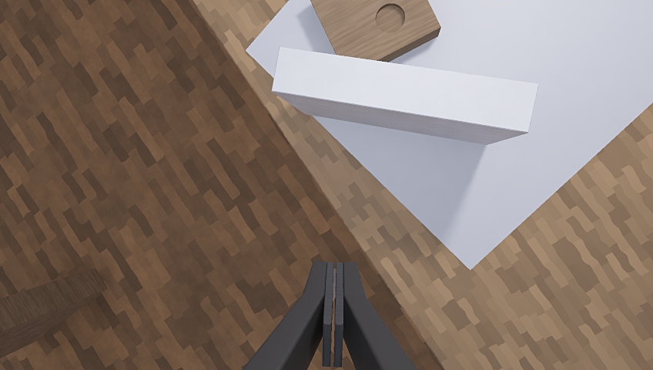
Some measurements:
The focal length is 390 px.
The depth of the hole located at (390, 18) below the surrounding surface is 0.7 cm.
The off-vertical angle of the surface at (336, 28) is 90°.
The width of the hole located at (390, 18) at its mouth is 3.4 cm.
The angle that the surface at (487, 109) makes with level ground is 0°.
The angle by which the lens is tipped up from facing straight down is 10°.
